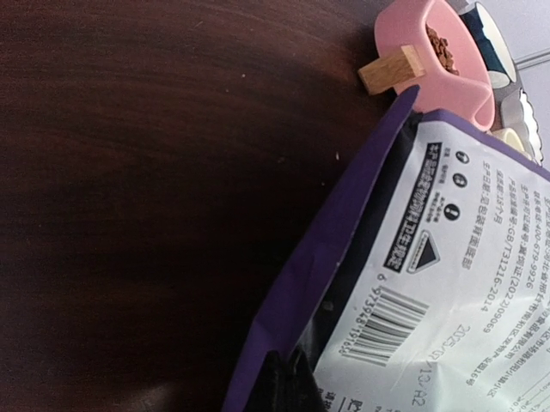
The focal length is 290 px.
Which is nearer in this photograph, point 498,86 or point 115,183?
point 115,183

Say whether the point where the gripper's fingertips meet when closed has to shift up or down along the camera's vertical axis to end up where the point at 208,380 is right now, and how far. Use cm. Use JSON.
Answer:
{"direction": "down", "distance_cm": 2.6}

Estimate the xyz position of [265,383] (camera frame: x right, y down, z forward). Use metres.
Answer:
(-0.005, 0.047, 0.071)

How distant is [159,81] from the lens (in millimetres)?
117

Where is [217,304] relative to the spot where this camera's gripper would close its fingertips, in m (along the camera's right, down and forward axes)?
(-0.030, -0.012, 0.032)

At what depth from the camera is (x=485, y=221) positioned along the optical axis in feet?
0.276

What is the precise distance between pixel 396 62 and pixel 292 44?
6.4 cm

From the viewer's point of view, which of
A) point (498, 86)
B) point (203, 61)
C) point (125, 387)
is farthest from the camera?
point (498, 86)

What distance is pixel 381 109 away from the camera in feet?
0.631

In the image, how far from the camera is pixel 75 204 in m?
0.097

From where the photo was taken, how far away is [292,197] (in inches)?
5.87

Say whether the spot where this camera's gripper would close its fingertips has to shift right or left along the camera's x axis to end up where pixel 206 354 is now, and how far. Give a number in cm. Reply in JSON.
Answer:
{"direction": "left", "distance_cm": 3.6}

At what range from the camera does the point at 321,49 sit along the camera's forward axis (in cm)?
16.9

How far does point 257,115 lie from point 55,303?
0.129m

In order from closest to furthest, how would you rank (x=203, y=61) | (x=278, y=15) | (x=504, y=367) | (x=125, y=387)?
(x=504, y=367), (x=125, y=387), (x=203, y=61), (x=278, y=15)

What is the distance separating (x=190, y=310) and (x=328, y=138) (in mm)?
119

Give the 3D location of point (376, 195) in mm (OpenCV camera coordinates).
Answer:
(31, -6, 92)

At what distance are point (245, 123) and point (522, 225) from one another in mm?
131

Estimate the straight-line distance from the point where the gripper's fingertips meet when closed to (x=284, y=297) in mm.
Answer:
25

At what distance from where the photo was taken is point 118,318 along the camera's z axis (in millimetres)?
102

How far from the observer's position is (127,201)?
0.356ft

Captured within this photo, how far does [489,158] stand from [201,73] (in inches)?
5.32

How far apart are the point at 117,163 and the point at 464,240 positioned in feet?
0.446

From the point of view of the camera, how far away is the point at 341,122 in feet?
0.560

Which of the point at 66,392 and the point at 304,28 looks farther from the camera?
the point at 304,28

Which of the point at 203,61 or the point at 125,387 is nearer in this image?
the point at 125,387

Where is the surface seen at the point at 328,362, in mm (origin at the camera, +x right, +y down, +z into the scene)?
(16, 51, 90)
